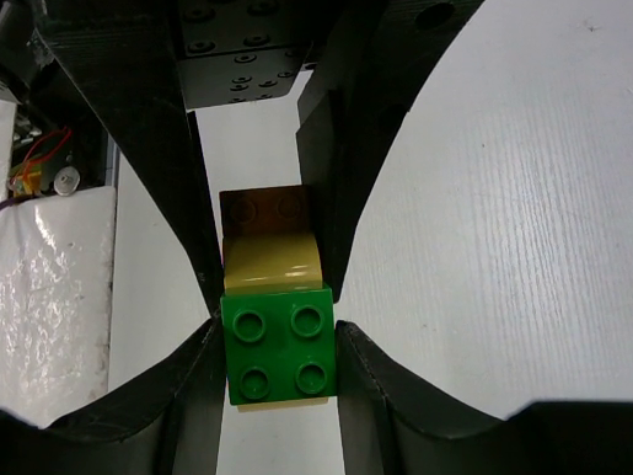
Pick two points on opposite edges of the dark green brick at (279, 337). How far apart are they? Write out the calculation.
True span ≈ 3.1 cm
Edges: (276, 294), (285, 400)
Span in pixels = √((285 - 276)² + (400 - 294)²) = 106 px
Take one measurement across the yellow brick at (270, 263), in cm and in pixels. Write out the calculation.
True span ≈ 3.0 cm
Edges: (225, 266), (318, 260)
Span in pixels = √((318 - 225)² + (266 - 260)²) = 93 px
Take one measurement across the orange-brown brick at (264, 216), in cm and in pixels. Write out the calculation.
True span ≈ 1.6 cm
Edges: (263, 189), (266, 233)
Span in pixels = √((266 - 263)² + (233 - 189)²) = 44 px
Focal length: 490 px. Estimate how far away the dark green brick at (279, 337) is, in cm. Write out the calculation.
Depth = focal length · true span / span in pixels = 490 · 3.1 / 106 = 14.3 cm
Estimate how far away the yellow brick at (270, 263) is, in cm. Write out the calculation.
Depth = focal length · true span / span in pixels = 490 · 3.0 / 93 = 15.8 cm
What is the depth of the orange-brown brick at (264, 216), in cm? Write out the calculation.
Depth = focal length · true span / span in pixels = 490 · 1.6 / 44 = 17.8 cm
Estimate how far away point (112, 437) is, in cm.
6.1
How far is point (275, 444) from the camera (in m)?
0.353
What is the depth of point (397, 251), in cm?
36.4
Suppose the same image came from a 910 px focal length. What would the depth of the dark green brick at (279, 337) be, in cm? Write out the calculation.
Depth = focal length · true span / span in pixels = 910 · 3.1 / 106 = 26.6 cm
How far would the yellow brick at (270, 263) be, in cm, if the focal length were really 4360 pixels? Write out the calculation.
Depth = focal length · true span / span in pixels = 4360 · 3.0 / 93 = 140.6 cm
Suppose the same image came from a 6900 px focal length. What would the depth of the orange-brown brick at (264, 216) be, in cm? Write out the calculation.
Depth = focal length · true span / span in pixels = 6900 · 1.6 / 44 = 250.9 cm
